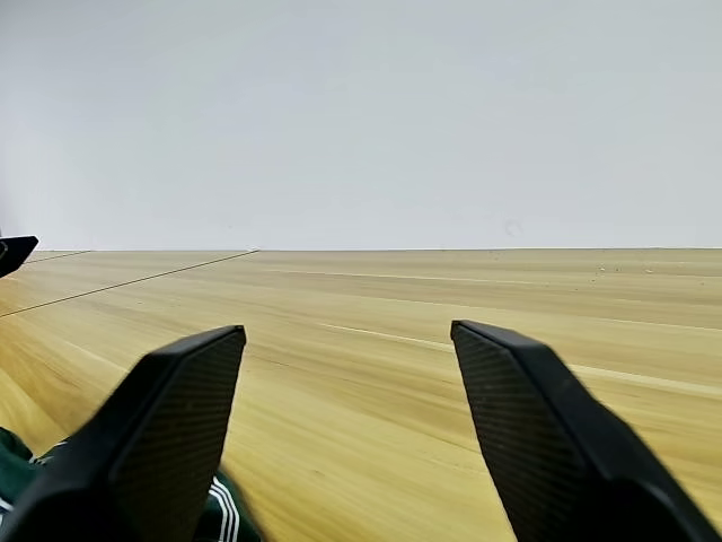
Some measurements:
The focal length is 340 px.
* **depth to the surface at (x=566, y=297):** 40.8 cm.
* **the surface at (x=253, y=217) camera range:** 88.6 cm.
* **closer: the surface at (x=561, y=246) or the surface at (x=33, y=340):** The surface at (x=33, y=340).
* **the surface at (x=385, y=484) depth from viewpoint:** 20.6 cm.
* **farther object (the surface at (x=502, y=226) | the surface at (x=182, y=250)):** The surface at (x=182, y=250).
